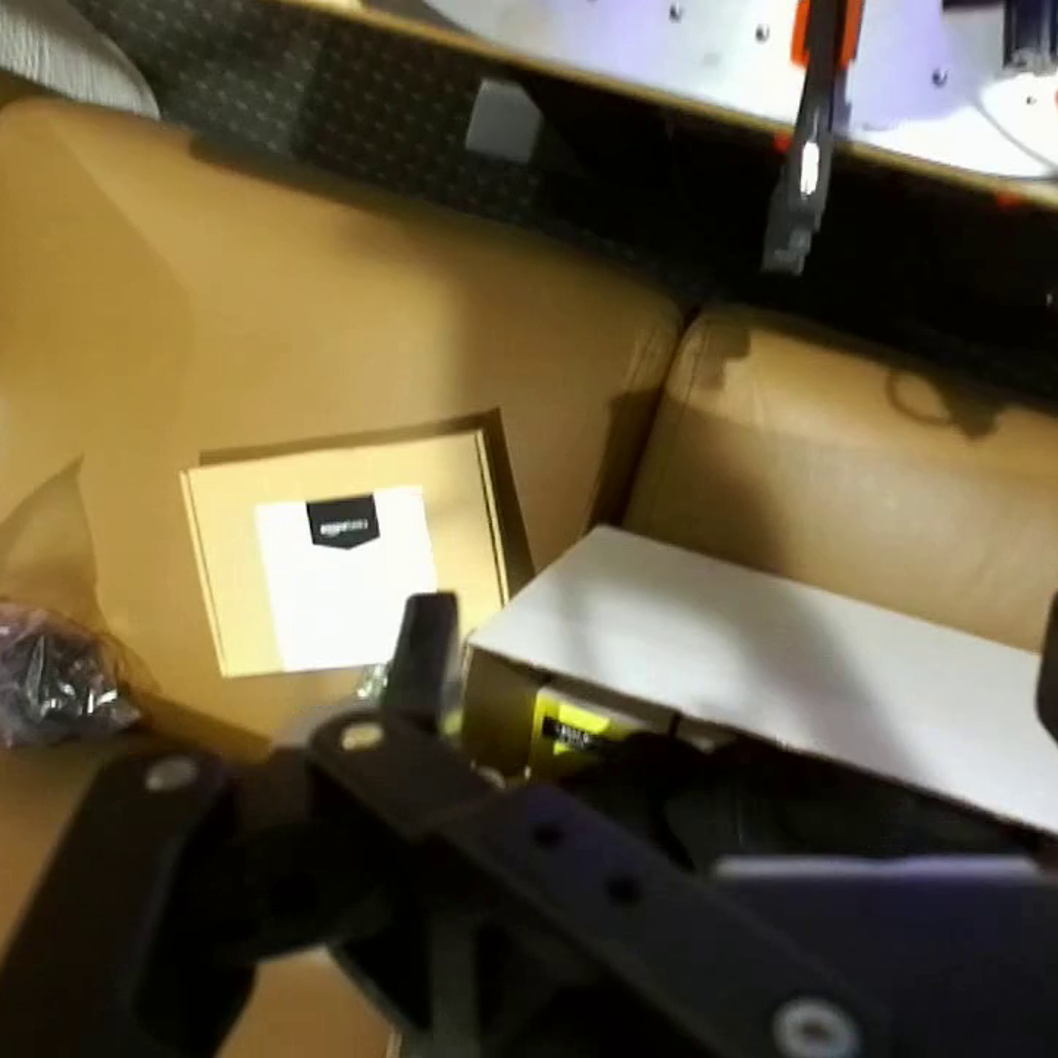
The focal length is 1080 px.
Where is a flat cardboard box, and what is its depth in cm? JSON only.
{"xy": [463, 515], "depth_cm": 78.7}
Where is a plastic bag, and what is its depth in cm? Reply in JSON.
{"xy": [6, 675], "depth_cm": 87.0}
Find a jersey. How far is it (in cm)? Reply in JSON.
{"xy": [757, 804], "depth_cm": 62.0}
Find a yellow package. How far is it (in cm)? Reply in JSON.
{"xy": [573, 726], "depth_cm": 76.5}
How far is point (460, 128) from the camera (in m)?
1.231
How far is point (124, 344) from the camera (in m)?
0.852
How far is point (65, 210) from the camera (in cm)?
85.8
